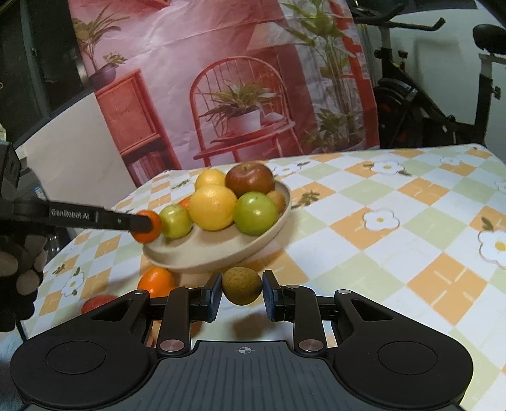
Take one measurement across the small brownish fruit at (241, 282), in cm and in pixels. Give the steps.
True span ≈ 2.4 cm
Edges: (241, 266), (241, 305)
Span in pixels = 305 − 266 = 39 px
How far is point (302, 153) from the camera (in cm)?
103.5
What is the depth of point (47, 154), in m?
0.969
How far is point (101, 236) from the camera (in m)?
0.438
